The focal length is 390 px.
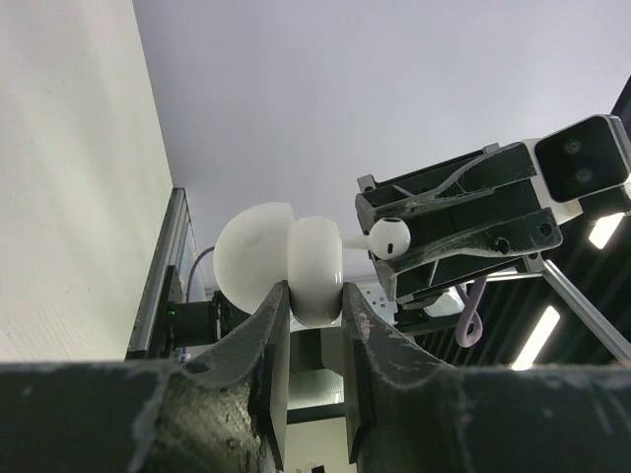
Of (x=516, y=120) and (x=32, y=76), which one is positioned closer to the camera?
(x=32, y=76)

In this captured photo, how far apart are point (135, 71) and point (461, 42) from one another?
54.0 centimetres

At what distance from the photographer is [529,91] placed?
75.9 cm

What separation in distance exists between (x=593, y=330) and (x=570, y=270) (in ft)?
4.633

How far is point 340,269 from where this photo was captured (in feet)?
0.464

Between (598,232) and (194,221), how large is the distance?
6.848ft

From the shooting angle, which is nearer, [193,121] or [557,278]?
[193,121]

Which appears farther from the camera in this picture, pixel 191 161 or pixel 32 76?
pixel 191 161

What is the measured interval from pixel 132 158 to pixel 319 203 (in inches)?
17.14

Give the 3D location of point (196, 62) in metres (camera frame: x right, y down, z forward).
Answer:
(-0.205, -0.284, 0.625)

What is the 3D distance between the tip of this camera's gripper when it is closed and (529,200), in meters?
0.149

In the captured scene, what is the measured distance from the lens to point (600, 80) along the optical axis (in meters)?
0.770

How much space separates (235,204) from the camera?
2.648ft

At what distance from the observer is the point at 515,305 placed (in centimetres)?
265.9

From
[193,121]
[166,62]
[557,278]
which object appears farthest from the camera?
[557,278]

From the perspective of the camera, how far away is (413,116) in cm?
75.1

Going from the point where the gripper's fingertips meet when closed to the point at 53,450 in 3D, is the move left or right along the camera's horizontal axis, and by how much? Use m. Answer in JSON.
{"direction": "left", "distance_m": 0.018}

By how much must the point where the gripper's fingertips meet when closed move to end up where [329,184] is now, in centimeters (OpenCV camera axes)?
(2.0, -12.7, 66.6)

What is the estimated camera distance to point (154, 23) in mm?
581

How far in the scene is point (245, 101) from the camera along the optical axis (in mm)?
677

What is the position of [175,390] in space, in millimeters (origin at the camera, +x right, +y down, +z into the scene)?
(-13, 13, 33)

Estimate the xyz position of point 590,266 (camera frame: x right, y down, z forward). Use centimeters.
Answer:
(144.4, 16.6, 204.6)

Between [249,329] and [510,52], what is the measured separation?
0.798 meters

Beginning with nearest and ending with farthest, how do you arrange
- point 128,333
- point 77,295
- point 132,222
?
point 77,295, point 128,333, point 132,222

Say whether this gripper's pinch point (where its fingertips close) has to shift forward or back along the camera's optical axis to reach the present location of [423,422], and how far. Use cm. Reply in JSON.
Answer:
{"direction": "back", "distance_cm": 11.0}

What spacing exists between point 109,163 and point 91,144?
4.6cm

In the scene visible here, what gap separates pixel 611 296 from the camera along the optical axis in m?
1.884
